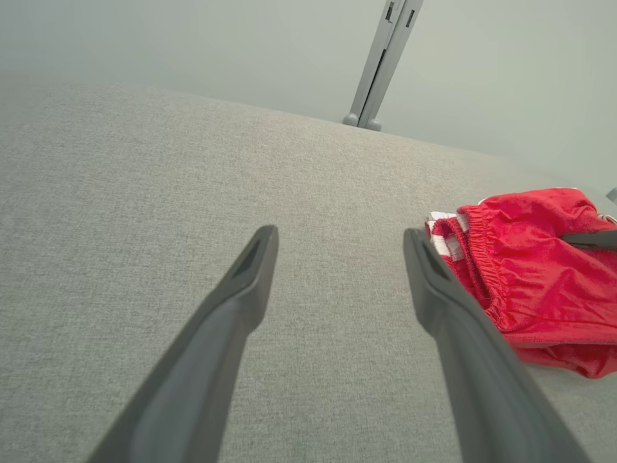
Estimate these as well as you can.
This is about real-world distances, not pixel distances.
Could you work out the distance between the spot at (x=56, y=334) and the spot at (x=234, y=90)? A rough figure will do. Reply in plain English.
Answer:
Just about 70 cm.
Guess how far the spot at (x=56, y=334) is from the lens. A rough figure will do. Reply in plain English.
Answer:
19 cm from the camera.
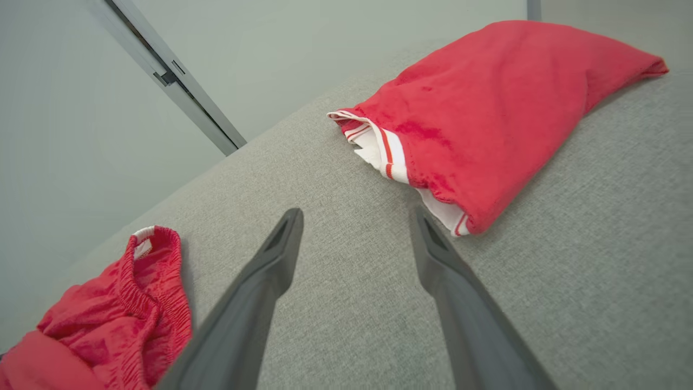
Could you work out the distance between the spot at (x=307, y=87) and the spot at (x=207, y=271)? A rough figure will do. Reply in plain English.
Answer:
Just about 63 cm.
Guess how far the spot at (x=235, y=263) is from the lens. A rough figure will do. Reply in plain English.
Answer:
22 cm from the camera.
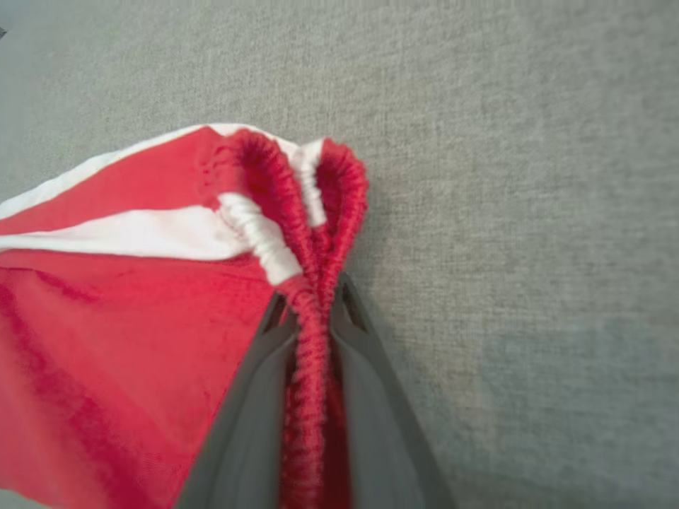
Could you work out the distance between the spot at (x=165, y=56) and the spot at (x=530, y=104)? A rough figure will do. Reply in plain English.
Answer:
Just about 17 cm.
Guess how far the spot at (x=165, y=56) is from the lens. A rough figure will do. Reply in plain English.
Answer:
17 cm from the camera.
